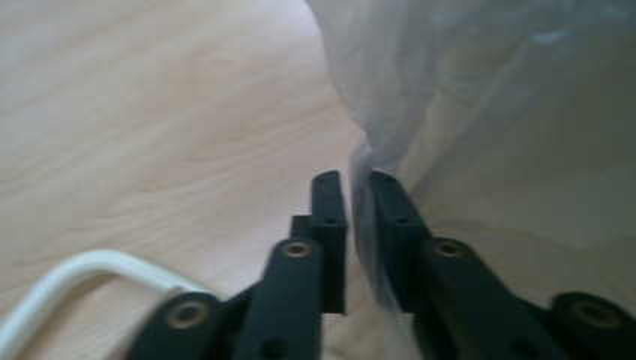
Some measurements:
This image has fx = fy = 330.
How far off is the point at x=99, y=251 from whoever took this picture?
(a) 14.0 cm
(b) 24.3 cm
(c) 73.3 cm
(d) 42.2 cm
(a)
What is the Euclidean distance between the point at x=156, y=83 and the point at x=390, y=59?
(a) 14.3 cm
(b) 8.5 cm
(a)
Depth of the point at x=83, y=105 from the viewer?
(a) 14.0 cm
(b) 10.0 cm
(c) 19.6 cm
(c)
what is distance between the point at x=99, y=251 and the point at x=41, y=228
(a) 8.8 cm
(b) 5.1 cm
(b)
